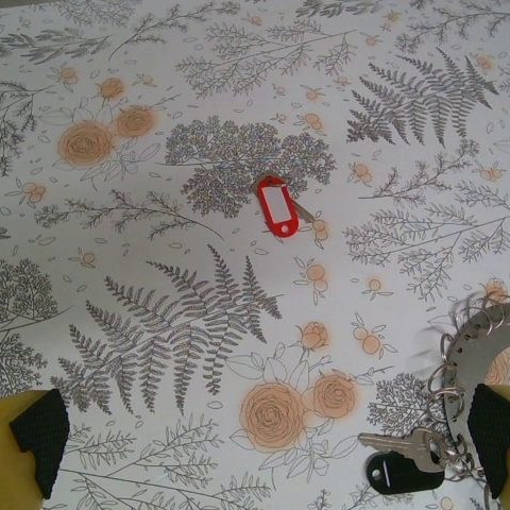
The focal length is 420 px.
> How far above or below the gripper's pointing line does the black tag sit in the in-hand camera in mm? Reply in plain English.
In the wrist view, the vertical jog that puts the tool tip in line with the black tag is 154 mm down.
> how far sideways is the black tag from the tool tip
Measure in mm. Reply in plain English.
In the left-right direction, the black tag is displaced from the claw by 87 mm to the right.
